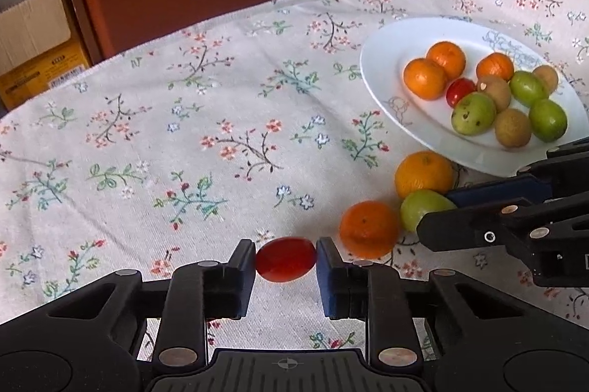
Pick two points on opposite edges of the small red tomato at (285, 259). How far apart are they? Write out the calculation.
Physical span ≈ 1.9 cm
Opposite edges: (285, 237), (285, 282)
Span in the image = 282 − 237 = 45 px
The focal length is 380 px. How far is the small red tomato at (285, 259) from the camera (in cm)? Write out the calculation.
Depth = focal length × physical span ÷ span in the image = 380 × 1.9 ÷ 45 = 16.0 cm
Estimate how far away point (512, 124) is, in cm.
21.8
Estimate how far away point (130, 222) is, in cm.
20.5
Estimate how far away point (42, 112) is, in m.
0.26
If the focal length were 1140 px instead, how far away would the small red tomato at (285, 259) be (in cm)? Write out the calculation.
Depth = focal length × physical span ÷ span in the image = 1140 × 1.9 ÷ 45 = 48.1 cm
